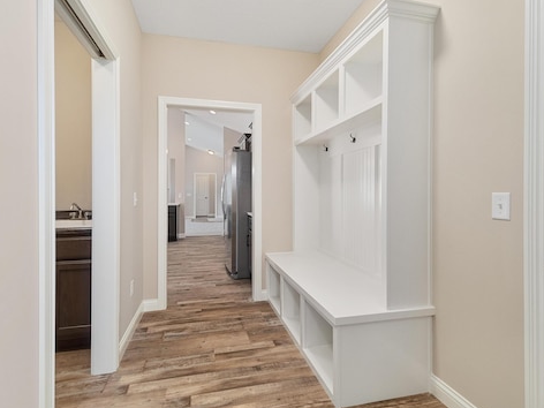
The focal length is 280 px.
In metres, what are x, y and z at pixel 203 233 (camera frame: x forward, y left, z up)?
(8.65, 2.18, -0.91)

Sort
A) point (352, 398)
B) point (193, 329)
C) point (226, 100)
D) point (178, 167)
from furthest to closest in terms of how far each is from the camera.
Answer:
point (178, 167)
point (226, 100)
point (193, 329)
point (352, 398)

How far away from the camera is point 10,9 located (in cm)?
83

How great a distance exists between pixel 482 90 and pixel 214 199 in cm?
1143

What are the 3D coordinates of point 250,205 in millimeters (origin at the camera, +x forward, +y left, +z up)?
(3910, 317, -22)

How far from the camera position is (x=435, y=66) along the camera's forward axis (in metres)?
1.68

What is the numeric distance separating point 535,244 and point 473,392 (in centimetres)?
85

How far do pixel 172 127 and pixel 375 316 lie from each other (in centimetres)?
765

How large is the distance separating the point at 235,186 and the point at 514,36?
3144 millimetres

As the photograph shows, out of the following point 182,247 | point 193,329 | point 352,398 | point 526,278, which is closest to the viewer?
point 526,278

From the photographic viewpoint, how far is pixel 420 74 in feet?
5.52

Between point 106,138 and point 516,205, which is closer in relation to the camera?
point 516,205

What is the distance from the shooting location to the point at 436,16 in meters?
1.66

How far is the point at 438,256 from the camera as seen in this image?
1689mm

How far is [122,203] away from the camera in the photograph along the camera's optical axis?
6.66ft

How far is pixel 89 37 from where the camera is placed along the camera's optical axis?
1.59 meters

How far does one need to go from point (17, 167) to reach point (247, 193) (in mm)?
3062

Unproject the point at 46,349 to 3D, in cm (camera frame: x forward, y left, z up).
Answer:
(104, 87, -56)

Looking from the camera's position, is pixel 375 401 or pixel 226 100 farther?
pixel 226 100

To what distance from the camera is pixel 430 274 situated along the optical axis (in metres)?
1.72

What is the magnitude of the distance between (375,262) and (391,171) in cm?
79

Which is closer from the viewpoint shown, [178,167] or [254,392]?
[254,392]

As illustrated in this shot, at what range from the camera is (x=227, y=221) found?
4.92m
